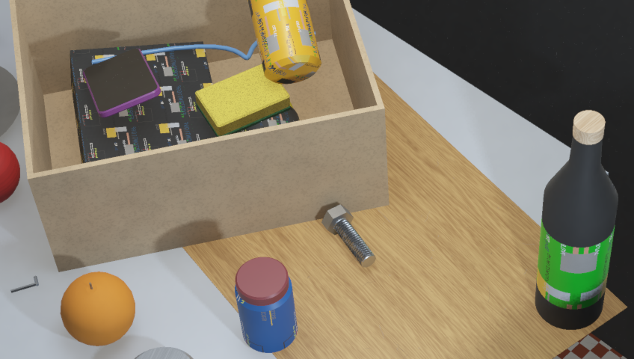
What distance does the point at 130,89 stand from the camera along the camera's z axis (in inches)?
66.69

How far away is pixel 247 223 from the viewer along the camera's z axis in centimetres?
172.1

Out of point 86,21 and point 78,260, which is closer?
point 78,260

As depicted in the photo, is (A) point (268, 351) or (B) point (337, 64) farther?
(B) point (337, 64)

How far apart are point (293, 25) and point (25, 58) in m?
0.336

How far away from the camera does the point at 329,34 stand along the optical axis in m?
1.929

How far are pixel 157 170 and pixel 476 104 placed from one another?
451 millimetres

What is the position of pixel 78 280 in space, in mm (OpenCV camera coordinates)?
(-264, 112, 1618)

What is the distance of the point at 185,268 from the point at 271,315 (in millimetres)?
185

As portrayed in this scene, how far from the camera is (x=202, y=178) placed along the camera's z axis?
64.79 inches

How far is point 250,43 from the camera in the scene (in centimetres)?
191.2

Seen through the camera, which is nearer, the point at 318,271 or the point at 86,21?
the point at 318,271

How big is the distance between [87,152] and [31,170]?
128 mm

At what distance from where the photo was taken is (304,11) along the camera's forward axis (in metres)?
1.709

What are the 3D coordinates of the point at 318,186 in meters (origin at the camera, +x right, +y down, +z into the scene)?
(0.001, 0.008, 1.698)

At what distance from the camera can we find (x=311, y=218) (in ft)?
5.703

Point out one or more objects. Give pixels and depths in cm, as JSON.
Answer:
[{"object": "jar", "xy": [265, 304], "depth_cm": 155.2}, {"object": "bolt", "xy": [348, 234], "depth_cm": 169.6}]

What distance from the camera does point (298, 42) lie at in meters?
1.683
